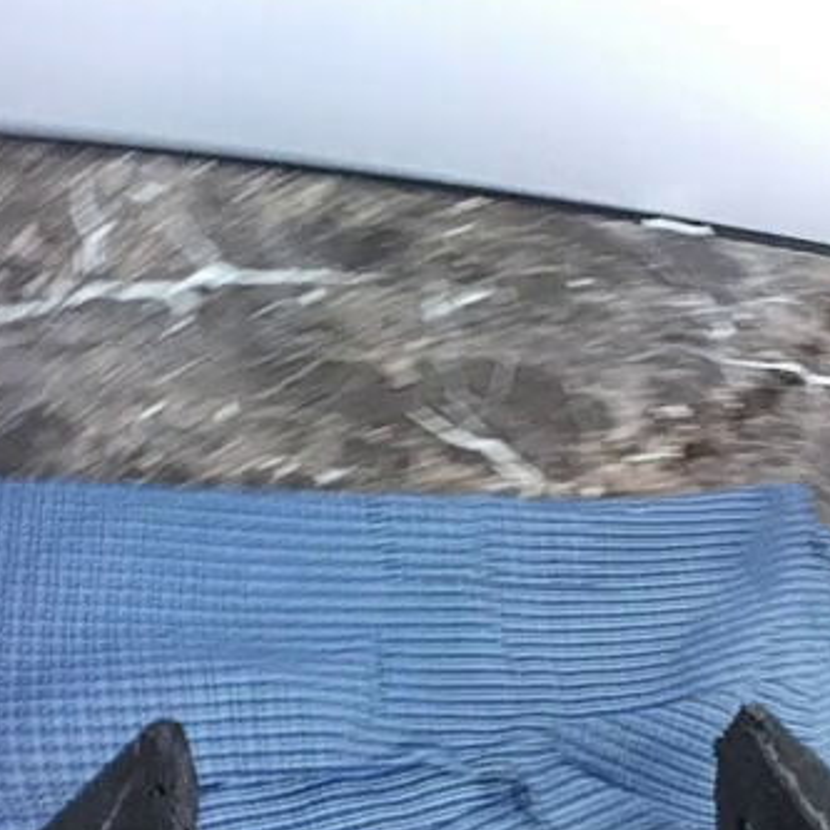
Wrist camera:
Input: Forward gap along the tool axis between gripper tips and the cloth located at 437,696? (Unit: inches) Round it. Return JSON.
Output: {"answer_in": 7}
